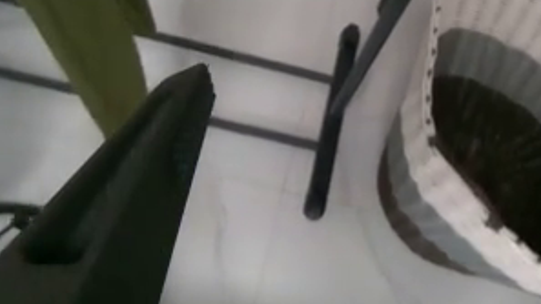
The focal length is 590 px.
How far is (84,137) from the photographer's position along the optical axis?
3.814 feet

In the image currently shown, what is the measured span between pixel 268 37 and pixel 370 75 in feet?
0.74

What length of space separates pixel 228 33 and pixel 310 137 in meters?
0.27

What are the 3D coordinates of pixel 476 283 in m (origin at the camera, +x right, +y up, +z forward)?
(0.407, -0.262, 1.141)

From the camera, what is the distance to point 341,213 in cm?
115.5

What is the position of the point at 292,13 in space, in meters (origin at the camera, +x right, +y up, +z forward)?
(0.048, 0.294, 1.241)

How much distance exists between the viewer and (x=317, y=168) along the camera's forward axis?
1148 mm

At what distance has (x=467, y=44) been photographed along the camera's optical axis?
0.98 metres

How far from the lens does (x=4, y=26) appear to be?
1.20 m

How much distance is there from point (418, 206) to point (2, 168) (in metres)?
0.73

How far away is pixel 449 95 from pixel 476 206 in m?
0.44

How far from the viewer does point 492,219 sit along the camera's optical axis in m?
0.71

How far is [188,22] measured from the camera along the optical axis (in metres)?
1.22

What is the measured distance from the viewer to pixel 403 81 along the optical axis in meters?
1.22

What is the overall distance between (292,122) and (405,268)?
1.182 ft

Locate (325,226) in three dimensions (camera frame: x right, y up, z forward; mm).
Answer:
(108, -140, 1147)

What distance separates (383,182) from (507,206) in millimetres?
266

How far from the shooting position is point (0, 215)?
3.688 ft
